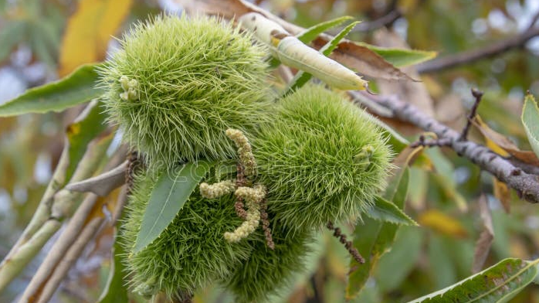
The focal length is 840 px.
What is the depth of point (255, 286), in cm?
34.3
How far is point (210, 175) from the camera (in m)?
0.325
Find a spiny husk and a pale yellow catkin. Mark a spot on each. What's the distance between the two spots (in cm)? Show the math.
Spiny husk: at (185, 88), depth ≈ 31.7 cm
Pale yellow catkin: at (252, 212), depth ≈ 30.9 cm
Offset in the image plane ≈ 5.2 cm
Depth offset = 31.7 - 30.9 = 0.8 cm
Total distance = sqrt(offset in the image plane^2 + depth offset^2) = sqrt(5.2^2 + 0.8^2) = 5.3 cm
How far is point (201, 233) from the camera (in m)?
0.317
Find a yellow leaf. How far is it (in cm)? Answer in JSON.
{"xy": [98, 15], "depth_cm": 52.1}
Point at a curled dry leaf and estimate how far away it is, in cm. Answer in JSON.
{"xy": [243, 8], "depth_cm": 38.7}
